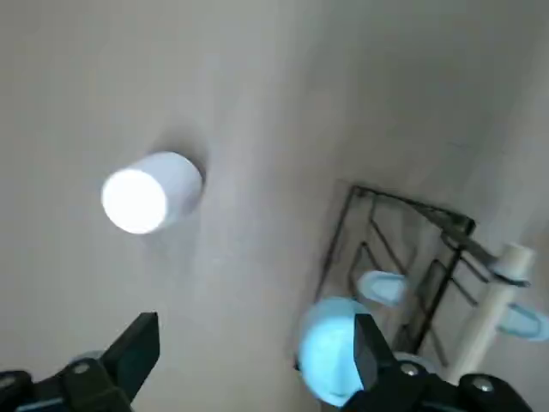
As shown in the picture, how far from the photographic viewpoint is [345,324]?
0.22 meters

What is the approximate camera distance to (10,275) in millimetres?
397

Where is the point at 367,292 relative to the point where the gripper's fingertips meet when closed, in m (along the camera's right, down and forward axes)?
(0.065, -0.001, 0.048)

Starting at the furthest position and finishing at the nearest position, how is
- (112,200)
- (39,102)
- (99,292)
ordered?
(99,292) → (39,102) → (112,200)

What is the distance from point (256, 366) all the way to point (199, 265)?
14.6 cm

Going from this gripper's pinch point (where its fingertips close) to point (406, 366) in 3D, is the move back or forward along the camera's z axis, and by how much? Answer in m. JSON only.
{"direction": "back", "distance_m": 0.059}

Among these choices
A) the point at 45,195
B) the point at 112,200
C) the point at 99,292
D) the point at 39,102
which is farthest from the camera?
the point at 99,292

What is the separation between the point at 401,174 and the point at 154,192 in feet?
0.79

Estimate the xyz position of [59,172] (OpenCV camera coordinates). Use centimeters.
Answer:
(-23.9, -4.2, 36.4)

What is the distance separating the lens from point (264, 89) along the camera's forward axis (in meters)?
0.33

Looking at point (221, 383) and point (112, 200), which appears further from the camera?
point (221, 383)

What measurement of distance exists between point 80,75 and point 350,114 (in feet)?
0.91

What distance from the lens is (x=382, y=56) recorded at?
12.47 inches

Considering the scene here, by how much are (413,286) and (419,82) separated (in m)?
0.21

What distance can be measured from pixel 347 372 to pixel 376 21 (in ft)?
0.99

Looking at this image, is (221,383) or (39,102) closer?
(39,102)

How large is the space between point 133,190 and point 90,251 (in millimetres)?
158

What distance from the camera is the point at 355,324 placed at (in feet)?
0.43

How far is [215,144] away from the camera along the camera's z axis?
13.66 inches

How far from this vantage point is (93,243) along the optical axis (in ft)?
1.25

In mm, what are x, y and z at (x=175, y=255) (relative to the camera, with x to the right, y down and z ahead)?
(-114, 51, 379)

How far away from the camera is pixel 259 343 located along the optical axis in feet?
1.31

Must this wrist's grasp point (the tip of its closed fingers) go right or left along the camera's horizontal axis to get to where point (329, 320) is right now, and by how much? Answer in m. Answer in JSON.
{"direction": "right", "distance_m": 0.045}

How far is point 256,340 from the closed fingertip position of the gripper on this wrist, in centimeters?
26.3

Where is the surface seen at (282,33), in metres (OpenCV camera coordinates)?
(0.006, -0.171, 0.318)

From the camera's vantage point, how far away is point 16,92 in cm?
34.6

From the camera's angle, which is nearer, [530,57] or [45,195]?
[530,57]
